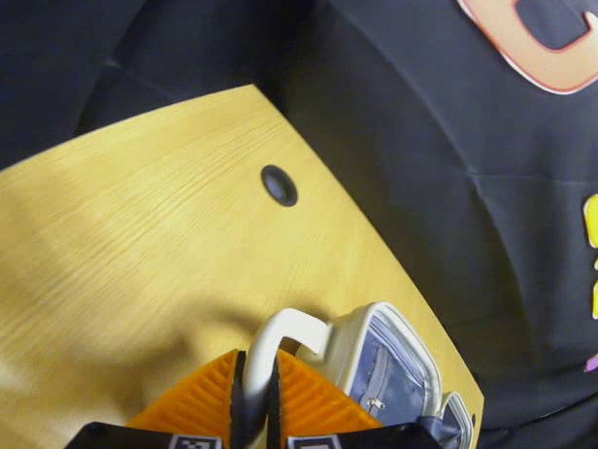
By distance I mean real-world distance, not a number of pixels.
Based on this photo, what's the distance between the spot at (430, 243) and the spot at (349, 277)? 7.1 inches or so.
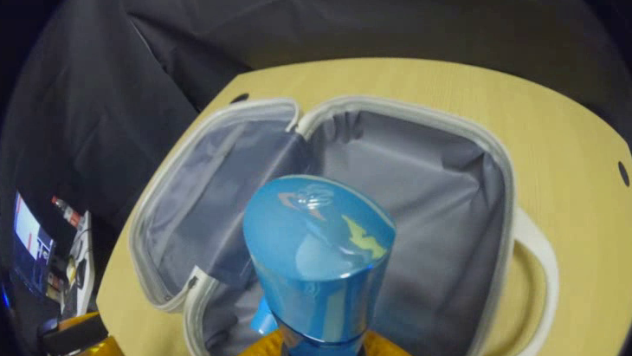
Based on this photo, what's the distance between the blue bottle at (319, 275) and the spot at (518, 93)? 19.9 inches or so.
